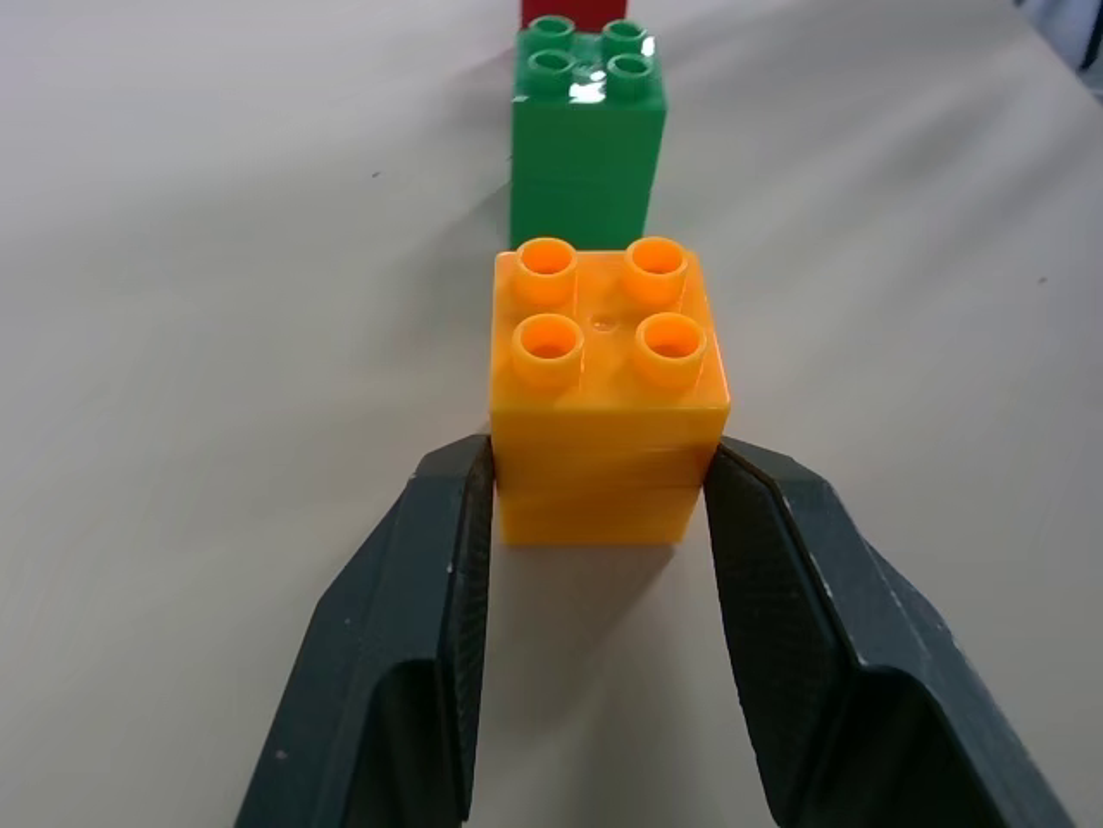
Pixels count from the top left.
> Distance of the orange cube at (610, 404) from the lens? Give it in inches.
3.5in
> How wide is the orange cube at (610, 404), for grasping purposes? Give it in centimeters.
3.1cm
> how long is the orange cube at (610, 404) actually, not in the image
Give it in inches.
1.8in
